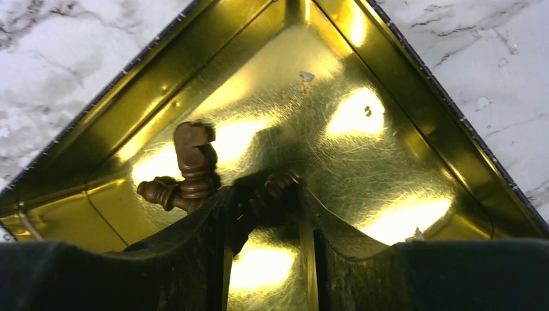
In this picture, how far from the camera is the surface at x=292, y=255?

15.8 cm

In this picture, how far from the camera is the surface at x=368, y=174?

14.8 cm

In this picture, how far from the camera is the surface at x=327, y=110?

14.6 cm

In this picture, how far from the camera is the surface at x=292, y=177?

15.1 cm

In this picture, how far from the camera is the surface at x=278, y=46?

14.4 cm

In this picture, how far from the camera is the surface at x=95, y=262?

4.0 cm

